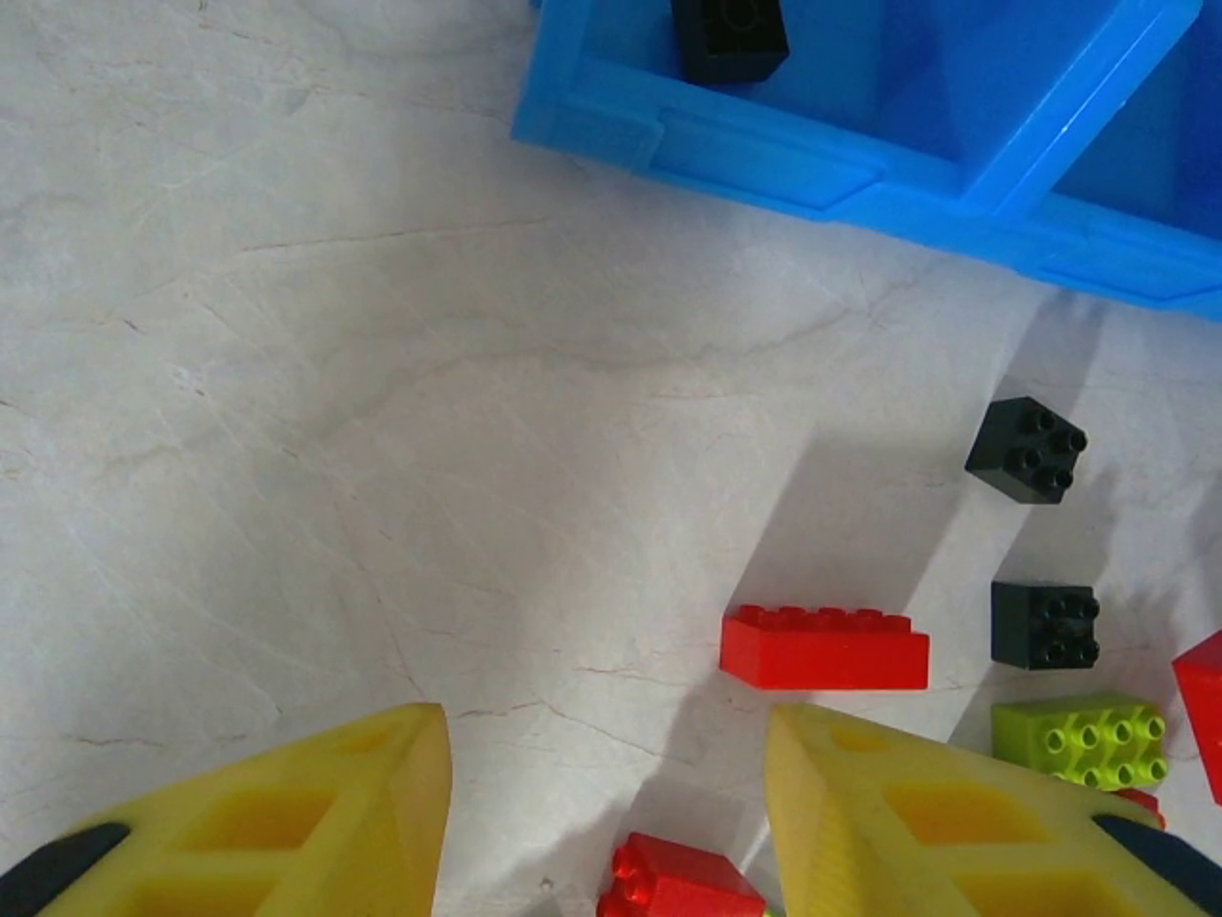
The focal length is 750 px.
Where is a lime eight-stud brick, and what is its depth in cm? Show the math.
Position in the image: (1093, 740)
Endpoints: (993, 747), (1161, 738)
Size in pixels = sqrt((1161 - 993)**2 + (747 - 738)**2) = 168 px
Physical size ~ 6.4 cm
Depth = focal length * physical size / size in pixels = 750 * 6.4 / 168 = 28.6 cm
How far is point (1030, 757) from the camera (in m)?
0.28
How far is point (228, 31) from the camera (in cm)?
23.7
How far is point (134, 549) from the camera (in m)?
0.22
